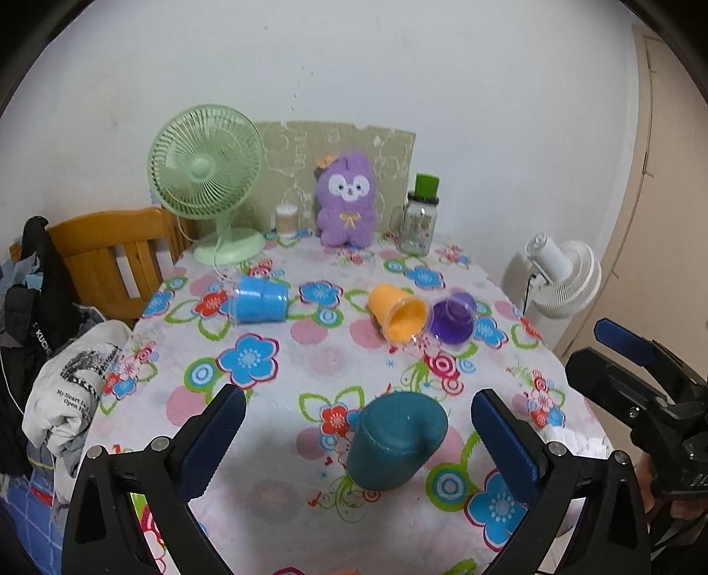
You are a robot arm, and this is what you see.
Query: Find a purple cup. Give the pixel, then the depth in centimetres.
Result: 454,316, 39.1 cm
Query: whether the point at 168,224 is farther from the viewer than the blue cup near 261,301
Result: Yes
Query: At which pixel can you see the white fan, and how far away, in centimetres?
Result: 562,279, 66.8 cm
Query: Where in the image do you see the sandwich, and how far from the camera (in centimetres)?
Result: Sandwich not found
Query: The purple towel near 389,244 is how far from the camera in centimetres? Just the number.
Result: Not in view
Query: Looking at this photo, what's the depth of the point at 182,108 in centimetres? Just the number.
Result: 41.0
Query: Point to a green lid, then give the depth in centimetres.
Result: 426,185, 52.7 cm
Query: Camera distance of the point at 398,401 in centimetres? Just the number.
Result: 18.1
